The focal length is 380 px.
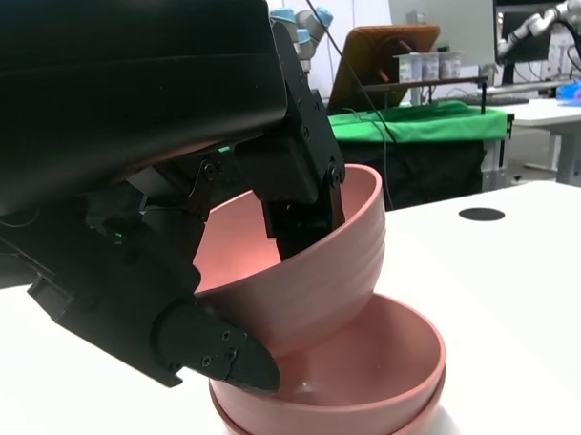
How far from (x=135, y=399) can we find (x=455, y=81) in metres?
0.91

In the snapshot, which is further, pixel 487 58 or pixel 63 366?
pixel 487 58

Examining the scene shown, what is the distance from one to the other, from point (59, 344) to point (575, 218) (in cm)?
59.7

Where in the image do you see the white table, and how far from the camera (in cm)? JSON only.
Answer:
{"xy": [518, 276], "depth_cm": 36.2}

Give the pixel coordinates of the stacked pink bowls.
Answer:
(384, 390)

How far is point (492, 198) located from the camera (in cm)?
59.0

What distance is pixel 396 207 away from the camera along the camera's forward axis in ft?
2.98

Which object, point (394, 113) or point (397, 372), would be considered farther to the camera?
point (394, 113)

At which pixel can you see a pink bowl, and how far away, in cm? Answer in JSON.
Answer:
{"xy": [308, 265], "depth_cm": 13.0}

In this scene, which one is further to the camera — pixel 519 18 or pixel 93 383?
pixel 519 18

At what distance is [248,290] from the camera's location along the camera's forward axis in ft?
0.41

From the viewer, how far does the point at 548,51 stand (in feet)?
8.96

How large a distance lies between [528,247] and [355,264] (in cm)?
36.5

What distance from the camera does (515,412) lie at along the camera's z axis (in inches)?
8.51

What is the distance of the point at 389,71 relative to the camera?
1.07 meters

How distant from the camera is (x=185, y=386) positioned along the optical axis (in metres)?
0.27

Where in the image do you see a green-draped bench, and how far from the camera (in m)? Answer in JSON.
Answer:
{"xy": [413, 122], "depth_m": 0.919}

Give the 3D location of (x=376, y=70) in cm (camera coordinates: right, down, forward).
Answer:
(24.6, -42.3, 107.8)

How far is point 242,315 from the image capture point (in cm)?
12.9

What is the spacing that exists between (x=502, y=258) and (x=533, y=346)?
0.504ft

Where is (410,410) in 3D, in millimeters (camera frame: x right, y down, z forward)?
(51, 83, 160)
